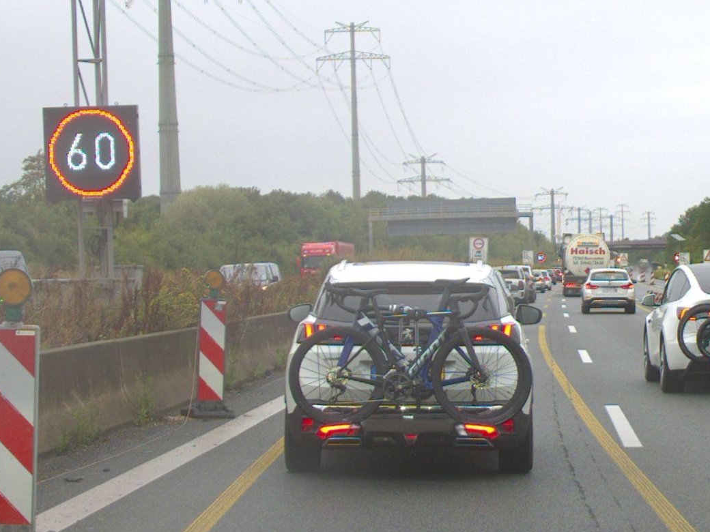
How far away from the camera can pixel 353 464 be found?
15.6 m

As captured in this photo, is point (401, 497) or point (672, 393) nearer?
point (401, 497)

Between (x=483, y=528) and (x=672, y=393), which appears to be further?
(x=672, y=393)

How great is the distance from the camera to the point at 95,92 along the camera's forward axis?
2809 centimetres

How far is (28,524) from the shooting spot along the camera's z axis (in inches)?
479

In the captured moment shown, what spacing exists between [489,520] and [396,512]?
0.75m

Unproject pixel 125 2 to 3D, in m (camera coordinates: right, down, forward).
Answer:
(-2.74, -3.14, 28.15)

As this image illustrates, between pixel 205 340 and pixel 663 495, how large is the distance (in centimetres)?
1140

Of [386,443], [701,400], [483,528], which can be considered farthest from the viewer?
[701,400]

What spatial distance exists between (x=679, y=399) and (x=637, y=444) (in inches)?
277

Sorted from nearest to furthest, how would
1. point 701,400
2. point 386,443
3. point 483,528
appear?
point 483,528 → point 386,443 → point 701,400

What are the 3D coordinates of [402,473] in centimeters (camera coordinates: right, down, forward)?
(32, 137, 1554)

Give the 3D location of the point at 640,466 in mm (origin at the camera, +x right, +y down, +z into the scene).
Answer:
(2210, 1538, 17999)

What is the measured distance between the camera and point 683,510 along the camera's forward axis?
577 inches

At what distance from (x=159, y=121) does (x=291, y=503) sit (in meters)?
13.2

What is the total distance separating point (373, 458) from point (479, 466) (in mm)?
708

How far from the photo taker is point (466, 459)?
15621 millimetres

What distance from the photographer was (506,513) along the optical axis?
47.3 feet

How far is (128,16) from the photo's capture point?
28.1 metres

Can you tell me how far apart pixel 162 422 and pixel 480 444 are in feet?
23.5

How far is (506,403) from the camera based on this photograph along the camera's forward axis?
1630 centimetres

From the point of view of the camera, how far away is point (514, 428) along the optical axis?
15.7 metres
